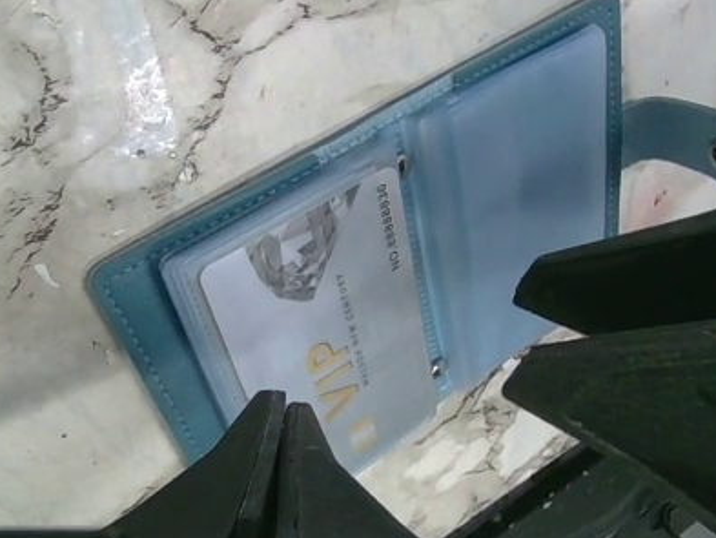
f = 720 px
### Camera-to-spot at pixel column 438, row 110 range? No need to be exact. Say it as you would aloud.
one hundred eighty millimetres

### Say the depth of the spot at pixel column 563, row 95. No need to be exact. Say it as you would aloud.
one hundred ninety-nine millimetres

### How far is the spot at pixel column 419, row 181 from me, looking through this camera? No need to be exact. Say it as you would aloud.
one hundred eighty-two millimetres

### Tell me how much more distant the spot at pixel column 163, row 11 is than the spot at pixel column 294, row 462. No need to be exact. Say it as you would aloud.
thirty-five millimetres

